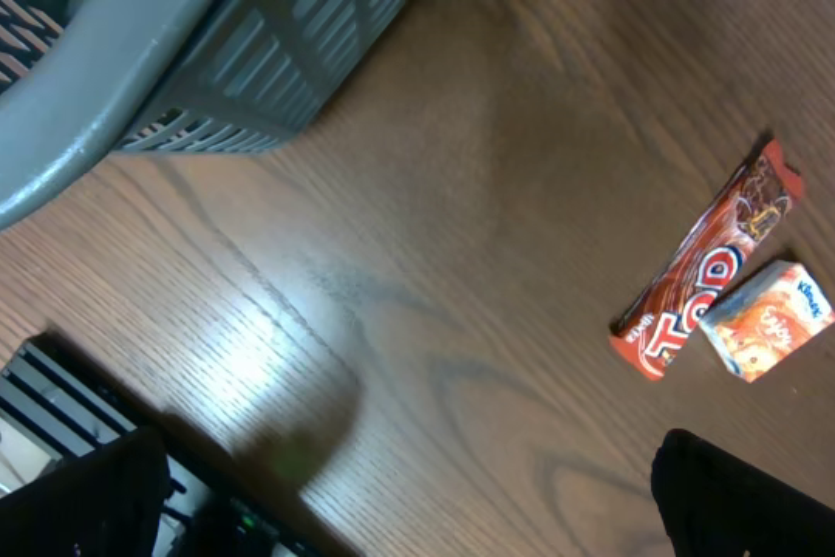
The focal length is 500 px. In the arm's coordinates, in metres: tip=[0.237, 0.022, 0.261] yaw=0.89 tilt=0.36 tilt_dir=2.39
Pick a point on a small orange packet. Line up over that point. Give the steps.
Small orange packet: at (761, 324)
Where the gripper would land: (397, 288)
Gap right in the picture ≈ 0.244 m
Gap up in the picture ≈ -0.017 m
Picture right, in the arm's axes = (cos(yaw), sin(yaw)) = (cos(0.89), sin(0.89)) = (0.629, 0.777)
Picture up, in the arm's axes = (-sin(yaw), cos(yaw)) = (-0.777, 0.629)
Move = gap right · picture right + gap up · picture up = 0.244 · (0.629, 0.777) + (-0.017) · (-0.777, 0.629) = (0.167, 0.179) m
Goal = tip + move = (0.237, 0.022) + (0.167, 0.179) = (0.404, 0.201) m
Length of the move = √(0.167² + 0.179²) = 0.245 m
Already lined up (within 0.02 m)? 0.245 ≥ 0.02, so no
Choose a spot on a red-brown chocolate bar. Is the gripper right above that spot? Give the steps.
Red-brown chocolate bar: at (761, 194)
Where the gripper would land: (397, 288)
Gap right in the picture ≈ 0.245 m
Gap up in the picture ≈ 0.070 m
Picture right, in the arm's axes = (cos(yaw), sin(yaw)) = (cos(0.89), sin(0.89)) = (0.629, 0.777)
Picture up, in the arm's axes = (-sin(yaw), cos(yaw)) = (-0.777, 0.629)
Move = gap right · picture right + gap up · picture up = 0.245 · (0.629, 0.777) + 0.070 · (-0.777, 0.629) = (0.100, 0.234) m
Goal = tip + move = (0.237, 0.022) + (0.100, 0.234) = (0.337, 0.256) m
Length of the move = √(0.100² + 0.234²) = 0.254 m
Lined up (within 0.02 m)? 0.254 ≥ 0.02, so no
